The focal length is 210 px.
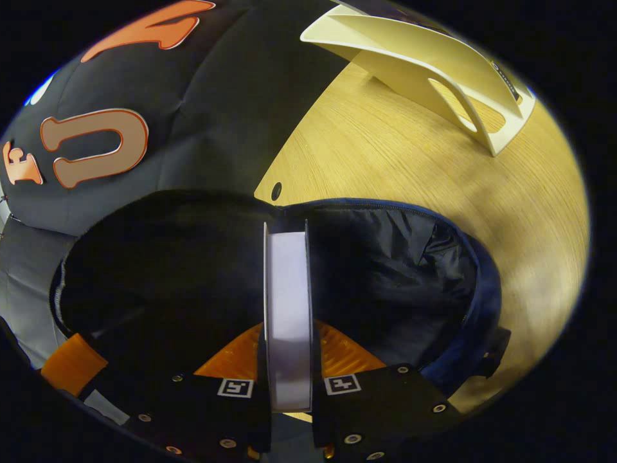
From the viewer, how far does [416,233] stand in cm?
19.8

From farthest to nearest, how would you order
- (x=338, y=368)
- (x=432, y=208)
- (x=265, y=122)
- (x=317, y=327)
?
(x=265, y=122) > (x=432, y=208) > (x=317, y=327) > (x=338, y=368)

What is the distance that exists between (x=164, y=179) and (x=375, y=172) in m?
0.547

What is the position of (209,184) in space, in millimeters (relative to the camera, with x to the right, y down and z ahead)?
(-306, -169, 578)

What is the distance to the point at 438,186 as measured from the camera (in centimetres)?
19.9

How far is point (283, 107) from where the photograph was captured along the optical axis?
441mm

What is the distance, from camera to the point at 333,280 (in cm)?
22.0

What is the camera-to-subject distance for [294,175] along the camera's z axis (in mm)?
485

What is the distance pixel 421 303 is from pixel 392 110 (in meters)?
0.307

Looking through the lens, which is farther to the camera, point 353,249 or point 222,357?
point 353,249

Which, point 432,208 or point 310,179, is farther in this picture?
point 310,179

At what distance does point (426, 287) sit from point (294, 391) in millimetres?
164

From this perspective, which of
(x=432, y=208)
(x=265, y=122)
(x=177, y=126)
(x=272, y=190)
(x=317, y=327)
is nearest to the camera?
(x=317, y=327)

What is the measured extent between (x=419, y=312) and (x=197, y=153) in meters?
0.594

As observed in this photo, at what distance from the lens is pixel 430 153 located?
20.7cm

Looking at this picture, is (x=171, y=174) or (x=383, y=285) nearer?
(x=383, y=285)

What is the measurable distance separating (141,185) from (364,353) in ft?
2.172

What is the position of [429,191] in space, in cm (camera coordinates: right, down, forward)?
(14.3, -5.2, 21.0)

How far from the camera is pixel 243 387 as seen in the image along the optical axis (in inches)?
2.25

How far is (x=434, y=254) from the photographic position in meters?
0.183

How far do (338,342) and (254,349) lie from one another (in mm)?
50

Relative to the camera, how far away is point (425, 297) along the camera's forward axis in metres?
0.179

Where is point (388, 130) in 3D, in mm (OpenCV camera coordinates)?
(128, -172, 264)
